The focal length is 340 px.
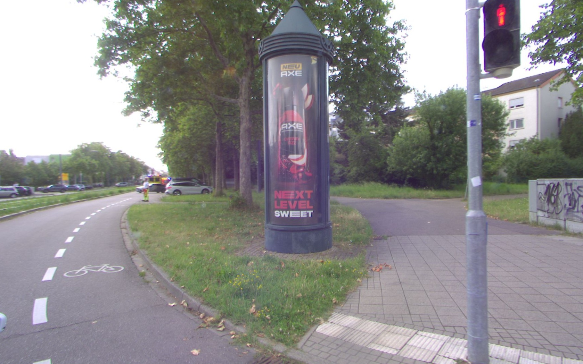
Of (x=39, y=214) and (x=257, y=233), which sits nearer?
(x=257, y=233)

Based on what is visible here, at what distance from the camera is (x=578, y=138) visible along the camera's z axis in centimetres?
4026

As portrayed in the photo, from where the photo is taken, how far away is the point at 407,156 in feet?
97.6

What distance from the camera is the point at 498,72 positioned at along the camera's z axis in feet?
8.88

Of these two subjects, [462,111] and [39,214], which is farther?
[462,111]

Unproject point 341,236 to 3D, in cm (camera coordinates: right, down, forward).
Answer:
(138, 143, 930)

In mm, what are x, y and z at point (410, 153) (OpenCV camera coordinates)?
(10572, -2440, 29862)

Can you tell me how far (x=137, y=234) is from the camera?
9.47 meters

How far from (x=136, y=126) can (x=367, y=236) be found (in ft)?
54.5

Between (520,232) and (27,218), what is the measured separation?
18.0 metres

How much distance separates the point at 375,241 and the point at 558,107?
50.5 m

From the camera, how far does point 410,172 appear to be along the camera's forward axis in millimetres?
28583

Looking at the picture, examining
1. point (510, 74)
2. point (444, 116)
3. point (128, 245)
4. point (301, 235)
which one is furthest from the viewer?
point (444, 116)

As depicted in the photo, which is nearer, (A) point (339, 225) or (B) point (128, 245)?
(B) point (128, 245)

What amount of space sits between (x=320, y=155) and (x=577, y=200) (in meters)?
7.22

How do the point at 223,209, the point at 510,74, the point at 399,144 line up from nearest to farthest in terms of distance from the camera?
the point at 510,74
the point at 223,209
the point at 399,144

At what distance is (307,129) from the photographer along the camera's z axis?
705 centimetres

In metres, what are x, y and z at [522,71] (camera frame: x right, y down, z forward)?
(1.96, -0.90, 2.80)

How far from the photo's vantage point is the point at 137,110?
17.1 m

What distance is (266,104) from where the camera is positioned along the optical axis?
7.44m

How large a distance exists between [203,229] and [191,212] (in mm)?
4394

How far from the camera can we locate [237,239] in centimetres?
858

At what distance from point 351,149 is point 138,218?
25.9 m
